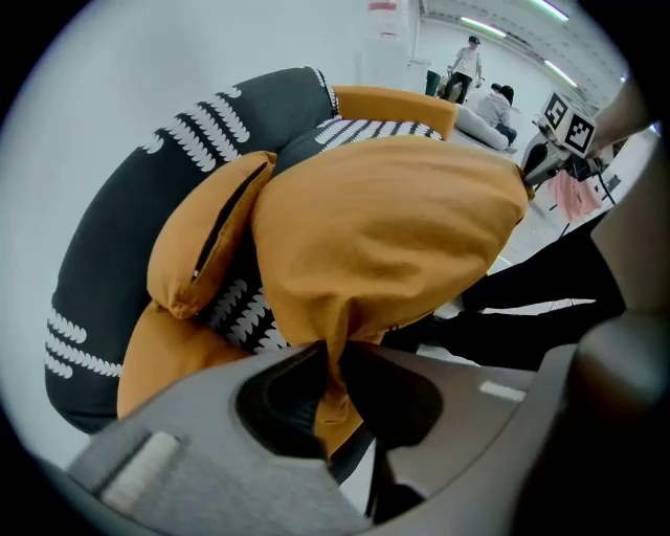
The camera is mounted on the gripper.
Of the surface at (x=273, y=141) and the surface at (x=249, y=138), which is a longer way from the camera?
The surface at (x=273, y=141).
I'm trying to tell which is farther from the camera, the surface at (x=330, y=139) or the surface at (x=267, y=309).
The surface at (x=330, y=139).
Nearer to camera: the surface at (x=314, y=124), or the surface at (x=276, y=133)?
The surface at (x=276, y=133).
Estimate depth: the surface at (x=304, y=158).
43.9 cm.
